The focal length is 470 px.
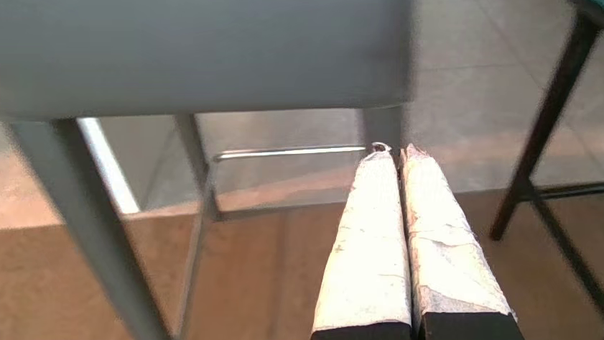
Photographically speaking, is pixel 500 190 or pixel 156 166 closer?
pixel 500 190

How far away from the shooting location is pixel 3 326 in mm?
935

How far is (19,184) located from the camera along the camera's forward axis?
4.184 ft

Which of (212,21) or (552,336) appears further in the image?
(552,336)

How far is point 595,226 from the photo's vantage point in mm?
925

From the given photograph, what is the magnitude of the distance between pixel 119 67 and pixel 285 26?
142mm

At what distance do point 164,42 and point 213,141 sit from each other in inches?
37.64

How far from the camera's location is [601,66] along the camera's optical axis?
1.393 metres

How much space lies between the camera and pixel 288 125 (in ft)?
4.415

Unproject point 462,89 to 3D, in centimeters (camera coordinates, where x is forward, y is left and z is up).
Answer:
(138.6, -49.4, 24.5)

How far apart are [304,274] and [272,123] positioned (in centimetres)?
55.8

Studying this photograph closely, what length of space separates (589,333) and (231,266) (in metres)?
0.693

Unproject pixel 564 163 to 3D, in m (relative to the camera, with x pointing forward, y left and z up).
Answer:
(1.086, -0.654, 0.017)

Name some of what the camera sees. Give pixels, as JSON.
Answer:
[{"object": "metal footrest", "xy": [289, 154]}]

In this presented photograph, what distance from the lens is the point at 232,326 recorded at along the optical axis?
34.02 inches

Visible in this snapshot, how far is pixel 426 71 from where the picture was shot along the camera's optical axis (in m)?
1.498

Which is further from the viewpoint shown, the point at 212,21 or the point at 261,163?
the point at 261,163

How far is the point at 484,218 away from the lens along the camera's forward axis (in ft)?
3.217
